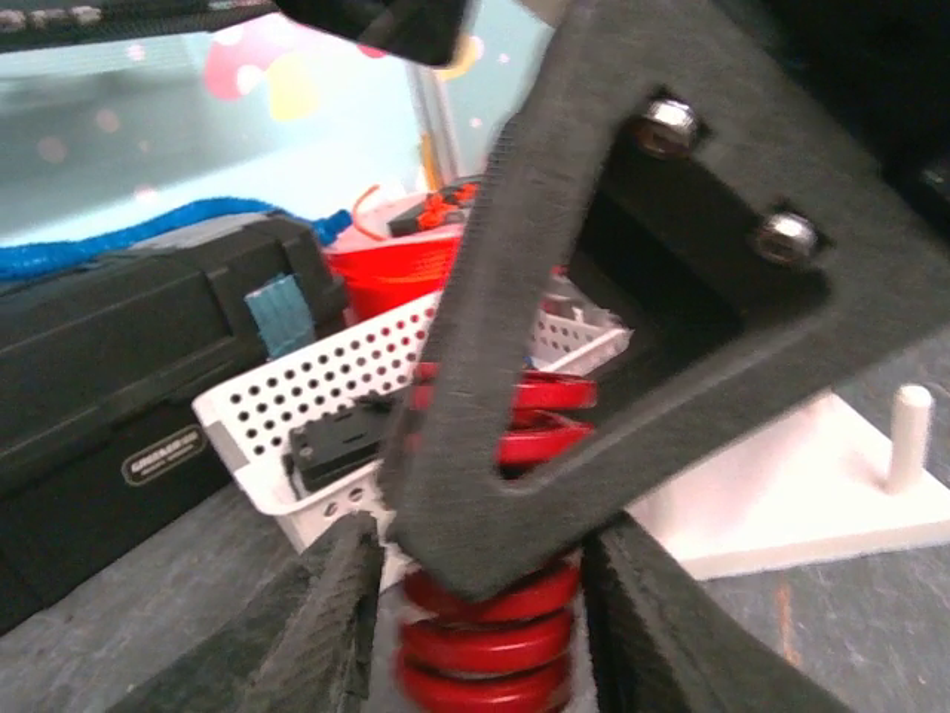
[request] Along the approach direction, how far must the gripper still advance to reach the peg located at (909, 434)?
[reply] Around 16.8 cm to go.
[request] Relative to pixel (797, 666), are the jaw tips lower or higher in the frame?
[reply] The jaw tips are higher in the frame.
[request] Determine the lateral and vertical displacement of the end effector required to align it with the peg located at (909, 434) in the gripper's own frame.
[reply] Go 20.5 cm right and 8.1 cm down.
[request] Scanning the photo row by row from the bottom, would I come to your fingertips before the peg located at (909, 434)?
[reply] Yes.
